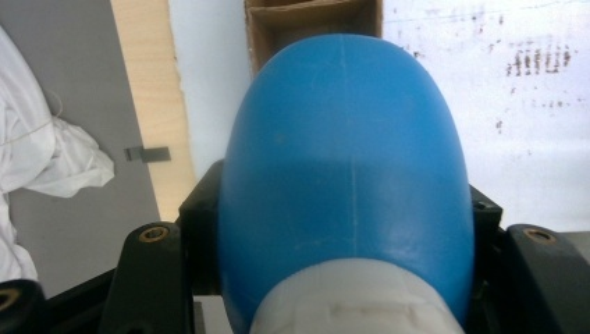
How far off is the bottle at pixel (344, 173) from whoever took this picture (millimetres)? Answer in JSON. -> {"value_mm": 66}
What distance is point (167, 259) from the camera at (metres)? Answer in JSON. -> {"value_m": 0.065}
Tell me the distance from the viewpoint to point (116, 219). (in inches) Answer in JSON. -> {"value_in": 49.2}
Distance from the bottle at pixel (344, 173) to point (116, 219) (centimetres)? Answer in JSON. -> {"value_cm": 142.2}
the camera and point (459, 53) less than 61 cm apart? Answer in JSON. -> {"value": true}
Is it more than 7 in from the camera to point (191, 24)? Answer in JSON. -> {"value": true}
